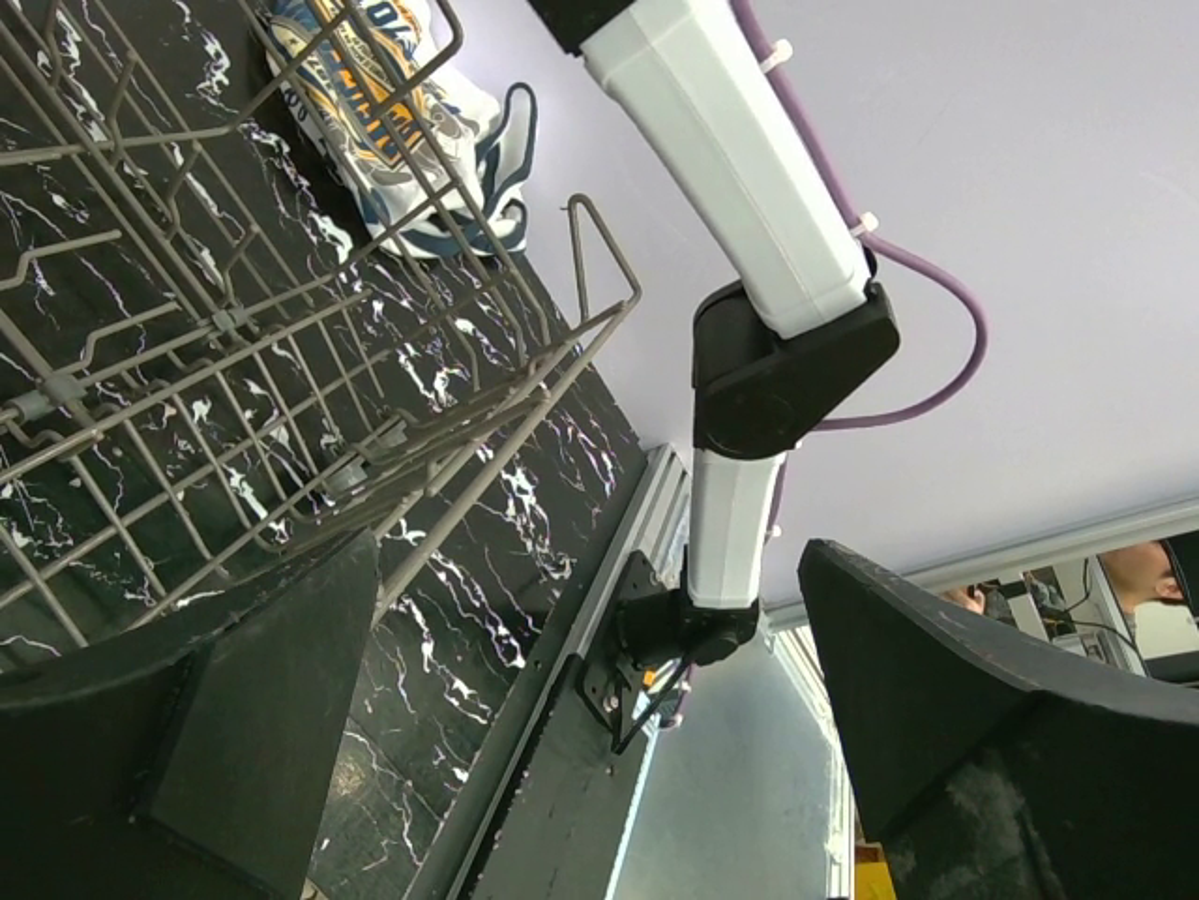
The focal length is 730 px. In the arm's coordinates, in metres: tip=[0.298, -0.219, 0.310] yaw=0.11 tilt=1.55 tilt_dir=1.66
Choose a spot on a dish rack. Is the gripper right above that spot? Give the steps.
Dish rack: pixel (235, 389)
Going straight down, the gripper lands at: (2, 781)
Offset right in the image ≈ 0.018 m
Offset up in the image ≈ 0.230 m
Image right, in the arm's axes = (cos(yaw), sin(yaw)) = (cos(0.11), sin(0.11)) = (0.994, 0.110)
Image up, in the arm's axes = (-sin(yaw), cos(yaw)) = (-0.110, 0.994)
Move = offset right × image right + offset up × image up = 0.018 × (0.994, 0.110) + 0.230 × (-0.110, 0.994) = (-0.007, 0.231) m
Target = tip + move = (0.298, -0.219) + (-0.007, 0.231) = (0.291, 0.012) m
Distance to move = √((-0.007)² + 0.231²) = 0.231 m
Lined up (within 0.02 m)? 0.231 ≥ 0.02, so no
